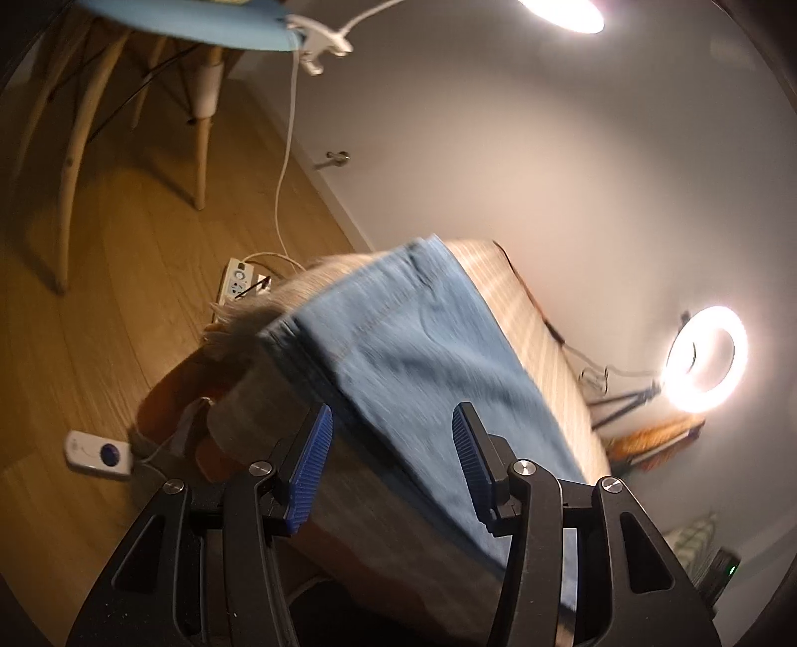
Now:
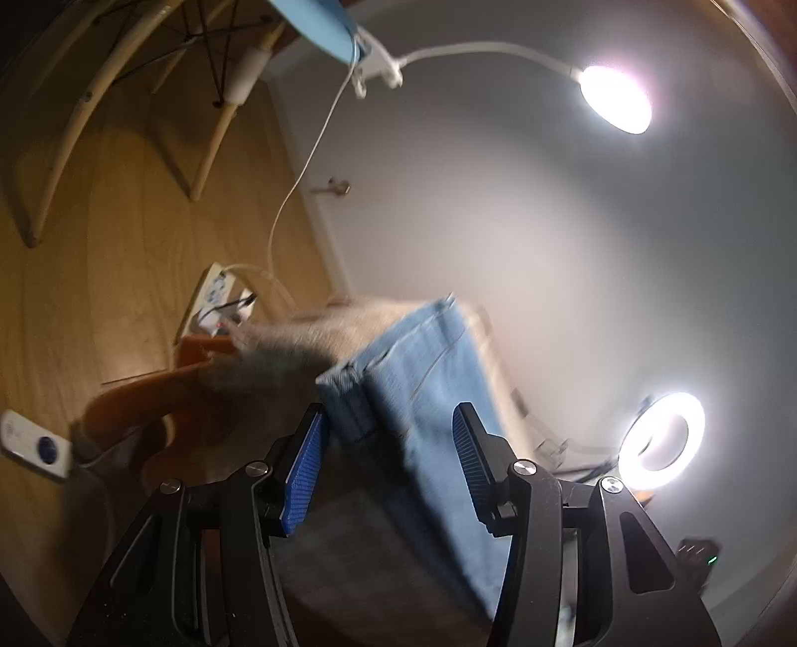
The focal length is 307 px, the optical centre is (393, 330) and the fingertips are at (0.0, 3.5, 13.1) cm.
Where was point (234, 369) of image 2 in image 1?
[224, 340]
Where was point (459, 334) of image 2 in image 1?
[435, 270]
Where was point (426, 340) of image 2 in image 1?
[388, 282]
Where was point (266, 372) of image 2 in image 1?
[246, 335]
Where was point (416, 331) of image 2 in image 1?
[374, 275]
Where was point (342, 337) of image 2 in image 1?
[293, 294]
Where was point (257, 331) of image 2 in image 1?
[234, 305]
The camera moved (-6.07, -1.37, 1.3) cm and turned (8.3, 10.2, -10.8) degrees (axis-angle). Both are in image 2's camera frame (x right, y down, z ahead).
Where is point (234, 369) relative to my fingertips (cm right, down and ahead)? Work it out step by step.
Same point in image 1: (224, 340)
Lens distortion: too large to triangulate
Estimated depth ≈ 13.9 cm
Right of the camera ≈ -8.1 cm
Down from the camera ≈ 2.0 cm
From the fingertips = (right, down, depth) - fingertips = (-8.1, 2.0, 13.9) - (0.0, 3.5, 13.1) = (-8.1, -1.5, 0.8) cm
Between the fingers? no
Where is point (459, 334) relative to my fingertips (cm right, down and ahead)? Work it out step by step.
Same point in image 1: (435, 270)
Lens distortion: small
Corrected for the turn = (435, 270) rotated by (-8.3, -10.2, 10.8) degrees = (386, 319)
Shift in x = 386 - 459 = -73 px
Pixels from centre = 386 - 393 = -7 px
Depth = (focal length · move right - pixels from centre · move ahead) / shift = (307 · (-6.07) - (-7) · 1.3) / (-73) = (-1863.49 - (-9.1)) / (-73) = -1854.39 / (-73) = 25.4 cm
Right of the camera = (x - centre x) · depth / focal length = (459 - 393) · 25.4 / 307 = 5.5 cm
Down from the camera = (y - centre y) · depth / focal length = (334 - 330) · 25.4 / 307 = 0.3 cm
From the fingertips = (right, down, depth) - fingertips = (5.5, 0.3, 25.4) - (0.0, 3.5, 13.1) = (5.5, -3.2, 12.3) cm
Between the fingers? no
